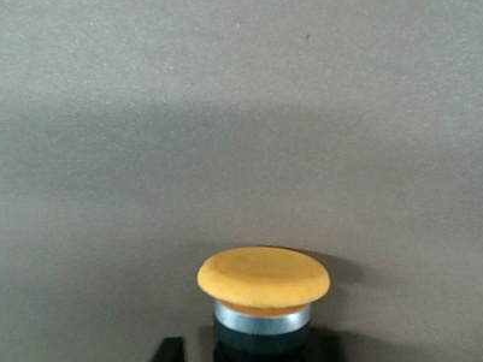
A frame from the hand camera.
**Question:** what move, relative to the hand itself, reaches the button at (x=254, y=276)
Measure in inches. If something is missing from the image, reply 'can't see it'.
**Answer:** 0.1 inches right / 1.5 inches up / 1.0 inches back.

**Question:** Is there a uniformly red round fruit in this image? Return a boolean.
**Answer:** False

